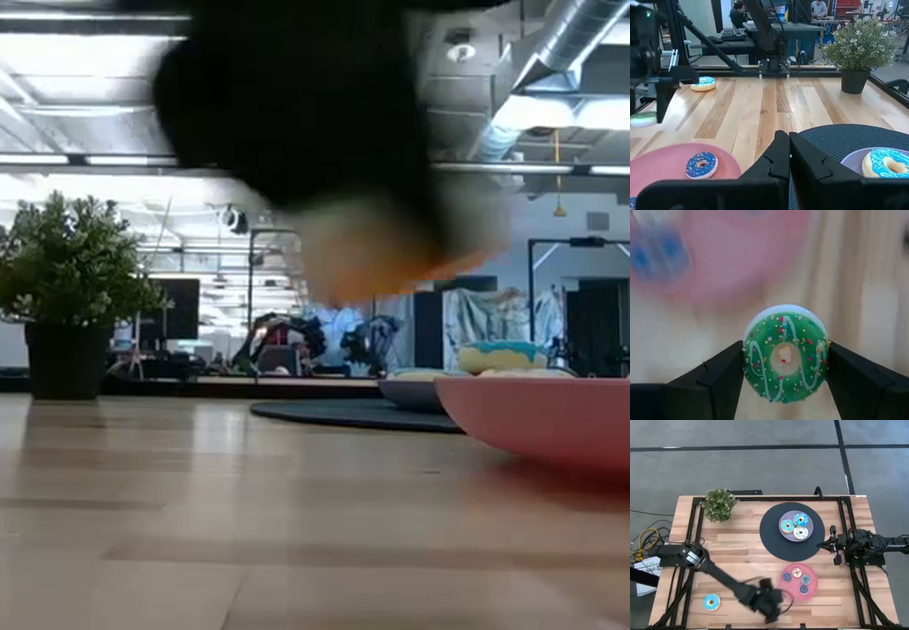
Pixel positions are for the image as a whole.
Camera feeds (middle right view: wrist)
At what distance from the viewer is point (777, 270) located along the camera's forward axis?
0.169m

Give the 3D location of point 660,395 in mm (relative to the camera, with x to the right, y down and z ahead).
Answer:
(-21, 15, 35)

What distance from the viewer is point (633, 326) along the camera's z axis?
0.568ft

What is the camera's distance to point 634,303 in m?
0.178

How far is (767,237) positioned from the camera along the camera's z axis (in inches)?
6.84

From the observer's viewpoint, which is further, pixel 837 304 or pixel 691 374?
pixel 837 304

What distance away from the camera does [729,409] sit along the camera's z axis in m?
0.077

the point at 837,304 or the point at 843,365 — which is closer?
the point at 843,365

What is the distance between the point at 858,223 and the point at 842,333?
0.106 meters

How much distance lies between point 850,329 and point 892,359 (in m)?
0.043

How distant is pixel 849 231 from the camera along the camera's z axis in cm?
17.7

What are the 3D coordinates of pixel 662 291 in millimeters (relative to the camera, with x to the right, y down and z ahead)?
(-95, -20, 165)

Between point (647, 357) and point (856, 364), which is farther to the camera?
point (647, 357)

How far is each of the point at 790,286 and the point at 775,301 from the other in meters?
0.019

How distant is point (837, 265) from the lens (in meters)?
0.171

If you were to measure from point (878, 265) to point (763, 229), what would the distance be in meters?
0.110

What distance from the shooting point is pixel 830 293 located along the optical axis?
0.548 ft
